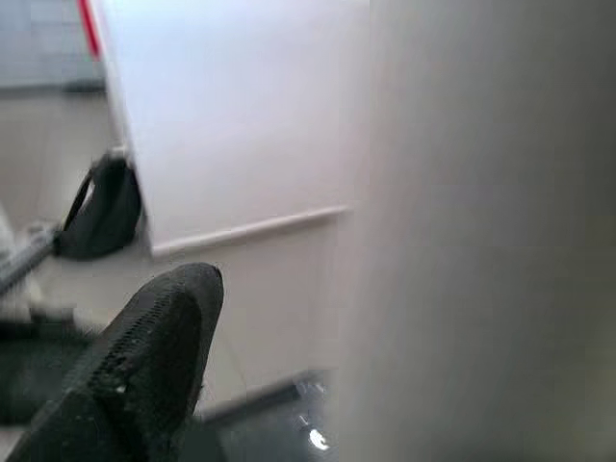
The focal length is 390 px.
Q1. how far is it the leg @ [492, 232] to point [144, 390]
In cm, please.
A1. roughly 5.8 cm

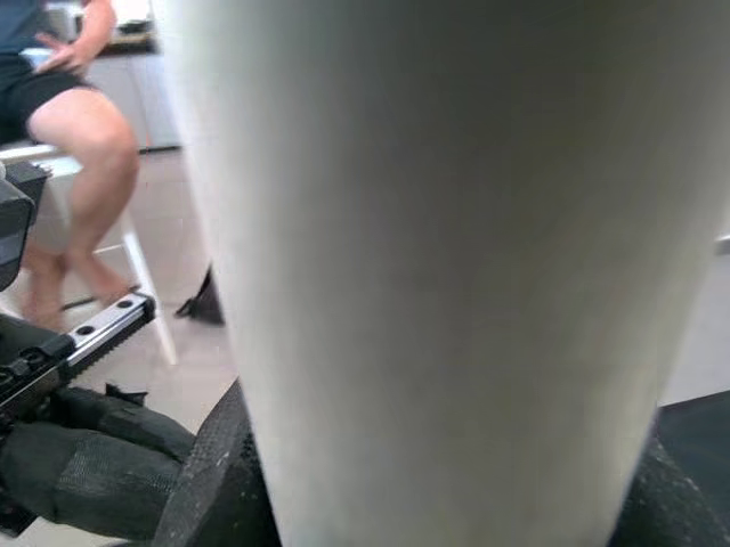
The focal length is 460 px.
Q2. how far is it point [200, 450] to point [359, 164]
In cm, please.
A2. roughly 4.8 cm

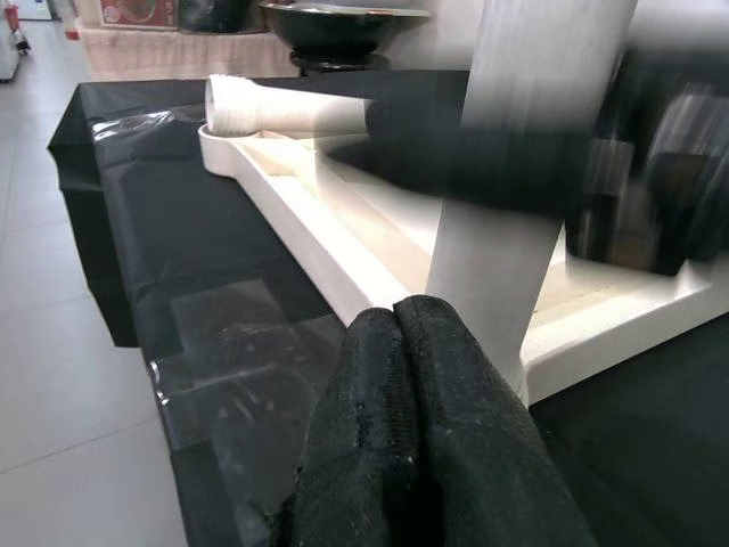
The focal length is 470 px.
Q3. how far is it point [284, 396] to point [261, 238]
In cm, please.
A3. roughly 13.3 cm

